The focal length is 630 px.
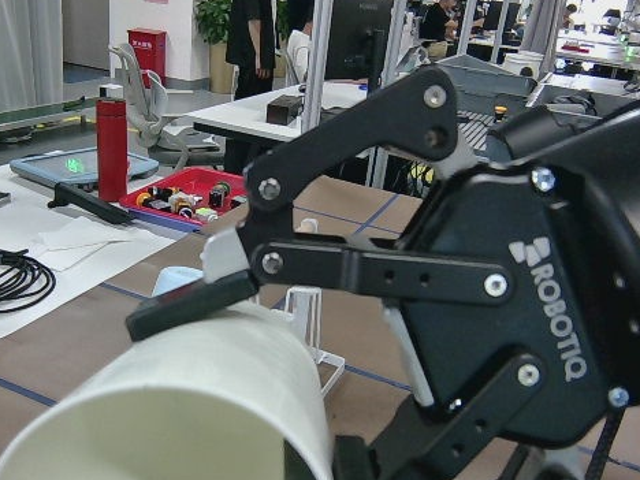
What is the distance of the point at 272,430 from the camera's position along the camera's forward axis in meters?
0.205

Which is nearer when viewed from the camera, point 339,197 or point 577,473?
point 577,473

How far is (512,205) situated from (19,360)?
2.200 ft

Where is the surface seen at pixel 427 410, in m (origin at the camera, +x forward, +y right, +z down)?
(0.177, 0.030, 0.047)

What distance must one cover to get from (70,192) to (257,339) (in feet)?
4.041

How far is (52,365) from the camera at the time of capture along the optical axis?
69.6 centimetres

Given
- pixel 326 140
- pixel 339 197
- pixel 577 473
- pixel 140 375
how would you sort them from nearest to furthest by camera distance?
pixel 140 375 < pixel 326 140 < pixel 577 473 < pixel 339 197

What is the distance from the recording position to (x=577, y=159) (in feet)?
0.543

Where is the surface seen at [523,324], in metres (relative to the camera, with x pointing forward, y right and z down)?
(0.172, 0.054, 0.023)

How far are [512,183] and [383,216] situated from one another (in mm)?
1119

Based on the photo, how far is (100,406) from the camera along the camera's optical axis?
182 mm

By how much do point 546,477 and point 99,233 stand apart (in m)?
1.141

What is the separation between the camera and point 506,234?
16.8 cm

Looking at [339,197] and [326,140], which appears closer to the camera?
[326,140]

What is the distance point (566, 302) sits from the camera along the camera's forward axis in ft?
0.562

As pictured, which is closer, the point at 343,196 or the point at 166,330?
the point at 166,330

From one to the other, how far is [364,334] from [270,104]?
1587 mm

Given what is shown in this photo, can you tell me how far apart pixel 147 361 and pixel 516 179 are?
0.339 ft

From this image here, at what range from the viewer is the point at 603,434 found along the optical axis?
0.881 ft

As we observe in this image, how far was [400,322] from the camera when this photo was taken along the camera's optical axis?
17.1cm

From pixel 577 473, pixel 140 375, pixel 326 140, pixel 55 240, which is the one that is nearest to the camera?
pixel 140 375

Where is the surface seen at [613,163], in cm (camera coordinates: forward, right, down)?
(16.1, 7.2, -1.9)

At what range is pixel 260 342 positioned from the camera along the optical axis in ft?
0.571
